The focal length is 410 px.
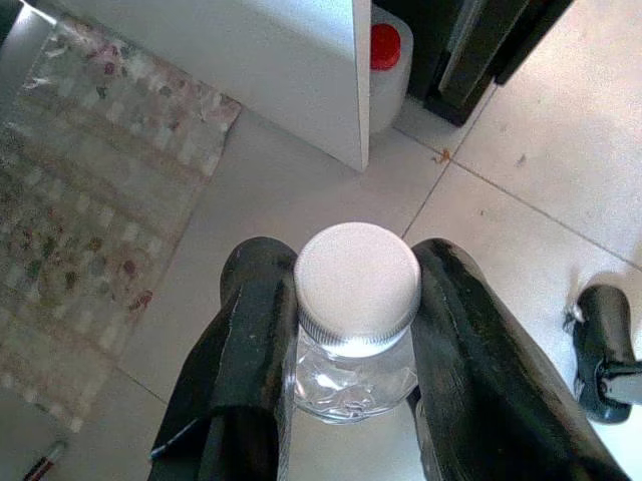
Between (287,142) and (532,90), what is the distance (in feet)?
1.298

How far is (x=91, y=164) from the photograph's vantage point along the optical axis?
72.2 cm

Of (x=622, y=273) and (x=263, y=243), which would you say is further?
(x=622, y=273)

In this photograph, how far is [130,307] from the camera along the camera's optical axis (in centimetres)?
70.3

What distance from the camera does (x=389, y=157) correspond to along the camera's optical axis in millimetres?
654

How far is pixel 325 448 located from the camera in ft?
2.107

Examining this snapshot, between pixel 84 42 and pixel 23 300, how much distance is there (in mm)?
475

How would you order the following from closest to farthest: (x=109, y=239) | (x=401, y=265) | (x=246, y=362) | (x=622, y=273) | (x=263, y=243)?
(x=246, y=362), (x=401, y=265), (x=263, y=243), (x=622, y=273), (x=109, y=239)

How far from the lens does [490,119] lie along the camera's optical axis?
64.0 cm

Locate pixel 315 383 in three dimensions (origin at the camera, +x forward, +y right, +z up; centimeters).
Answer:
(12.0, -0.2, -4.2)

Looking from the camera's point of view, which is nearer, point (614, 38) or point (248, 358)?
point (248, 358)

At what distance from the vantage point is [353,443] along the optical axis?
0.637 m

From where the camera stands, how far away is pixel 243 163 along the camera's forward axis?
688mm

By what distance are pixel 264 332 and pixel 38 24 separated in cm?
94.2

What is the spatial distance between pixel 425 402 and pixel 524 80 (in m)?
0.690

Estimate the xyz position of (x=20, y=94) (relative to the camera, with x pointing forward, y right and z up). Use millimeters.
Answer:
(744, -554, 264)

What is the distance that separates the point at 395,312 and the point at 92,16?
86.1 centimetres

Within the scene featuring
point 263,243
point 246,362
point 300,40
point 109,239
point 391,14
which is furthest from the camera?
point 109,239

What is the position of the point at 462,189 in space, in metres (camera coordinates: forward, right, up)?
(0.639, 0.218, 0.077)

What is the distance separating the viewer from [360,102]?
34.7 centimetres

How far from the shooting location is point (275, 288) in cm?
7.5

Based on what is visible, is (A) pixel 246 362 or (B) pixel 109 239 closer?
(A) pixel 246 362

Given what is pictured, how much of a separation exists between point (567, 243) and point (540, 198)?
0.255ft
